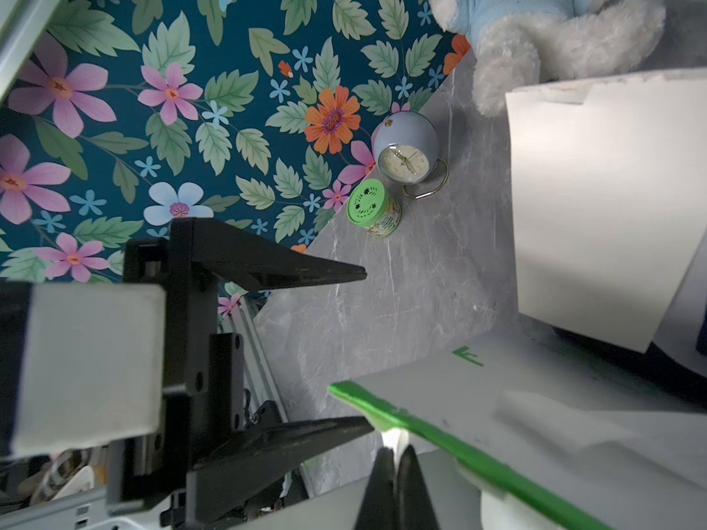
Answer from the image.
the green-lidded jar at 373,210 physical width	0.080 m.
